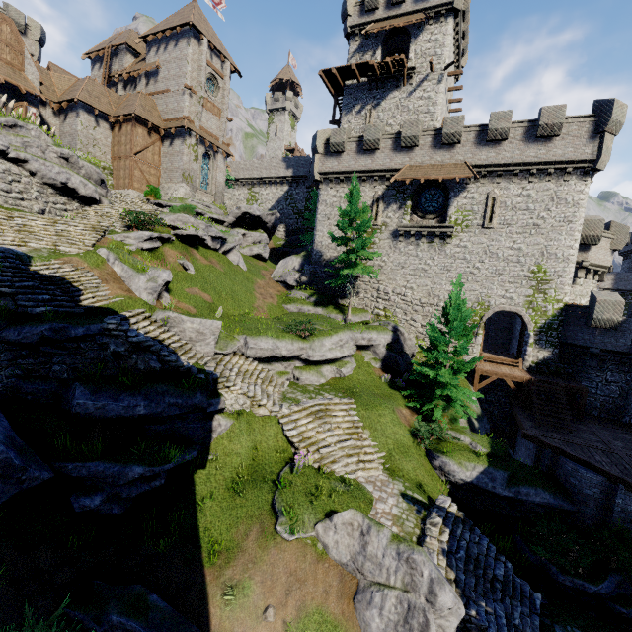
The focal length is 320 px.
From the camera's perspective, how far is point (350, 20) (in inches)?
1241

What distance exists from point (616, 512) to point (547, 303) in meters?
13.2

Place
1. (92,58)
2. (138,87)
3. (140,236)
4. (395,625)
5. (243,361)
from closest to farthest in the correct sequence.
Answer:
1. (395,625)
2. (243,361)
3. (140,236)
4. (138,87)
5. (92,58)

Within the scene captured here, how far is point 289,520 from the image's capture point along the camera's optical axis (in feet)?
32.8

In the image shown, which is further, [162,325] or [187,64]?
[187,64]

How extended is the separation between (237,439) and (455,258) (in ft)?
66.6

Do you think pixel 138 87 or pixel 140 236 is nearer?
pixel 140 236

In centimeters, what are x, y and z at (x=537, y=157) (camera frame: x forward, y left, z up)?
(2148, -1507, 1078)

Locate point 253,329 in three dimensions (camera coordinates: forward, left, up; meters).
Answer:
(18.16, 3.60, -0.77)

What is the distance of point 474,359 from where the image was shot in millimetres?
16672

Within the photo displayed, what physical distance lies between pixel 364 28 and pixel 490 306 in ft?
97.8

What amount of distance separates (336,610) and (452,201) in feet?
81.0

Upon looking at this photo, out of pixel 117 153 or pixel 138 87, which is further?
pixel 138 87

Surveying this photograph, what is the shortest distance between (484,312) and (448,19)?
2684 centimetres

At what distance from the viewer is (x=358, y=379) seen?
1875cm

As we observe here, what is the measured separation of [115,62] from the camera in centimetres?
3372

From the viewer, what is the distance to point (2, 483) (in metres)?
8.14

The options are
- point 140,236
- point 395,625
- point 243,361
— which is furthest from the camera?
point 140,236

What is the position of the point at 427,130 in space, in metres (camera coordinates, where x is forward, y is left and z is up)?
(24.27, -8.53, 14.22)

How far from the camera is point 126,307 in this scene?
1415cm

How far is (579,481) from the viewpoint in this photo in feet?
46.0

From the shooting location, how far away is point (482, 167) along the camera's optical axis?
75.2 ft

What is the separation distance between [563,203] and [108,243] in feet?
93.7
